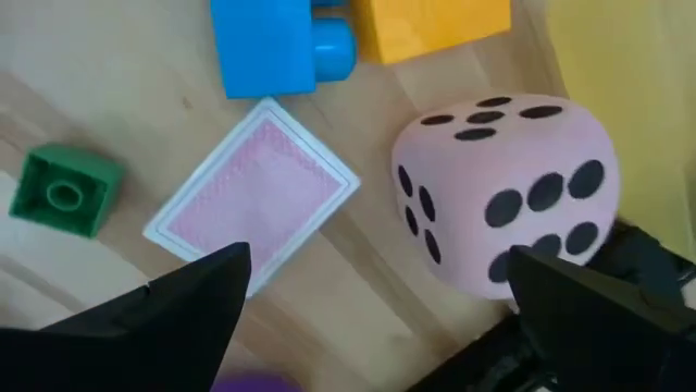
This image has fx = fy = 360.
(1) Is the green brick @ [65, 191] further left than the gripper is?
A. No B. Yes
Solution: B
(2) Hey, is the hand aimed at the pink die to within about 2.2 cm?
A. Yes B. No
Solution: B
(3) Lining up with the blue brick @ [276, 44] — what's the left/right and up/down move for the gripper?
A. 4 cm left, then 6 cm down B. 4 cm right, then 6 cm down C. 4 cm right, then 6 cm up D. 4 cm left, then 6 cm up
Solution: D
(4) How far is the pink-backed card laterally from where the fingertips are?
A. 6 cm right B. 6 cm left
Solution: B
